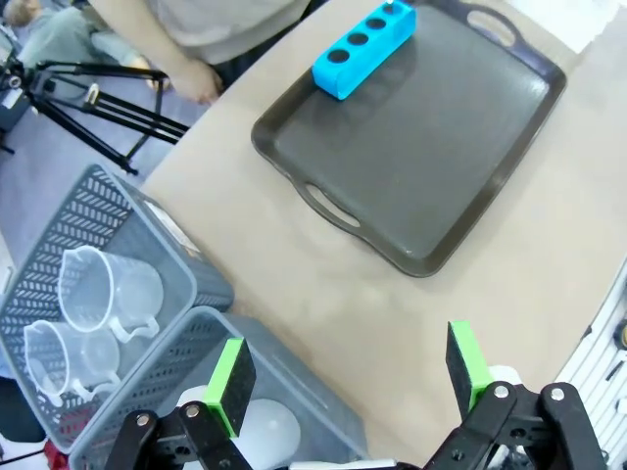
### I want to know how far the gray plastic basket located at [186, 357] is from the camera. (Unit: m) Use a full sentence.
The camera is separated from the gray plastic basket located at [186, 357] by 0.370 m.

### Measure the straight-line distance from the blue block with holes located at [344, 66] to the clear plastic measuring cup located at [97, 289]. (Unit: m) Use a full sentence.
A straight line from the blue block with holes located at [344, 66] to the clear plastic measuring cup located at [97, 289] would be 0.434 m long.

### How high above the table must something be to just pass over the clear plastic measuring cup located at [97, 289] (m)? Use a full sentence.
Measured up from the table, the highest point of the clear plastic measuring cup located at [97, 289] is at 0.122 m.

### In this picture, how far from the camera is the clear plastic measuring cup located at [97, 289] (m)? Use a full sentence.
The distance between the lens and the clear plastic measuring cup located at [97, 289] is 0.419 m.

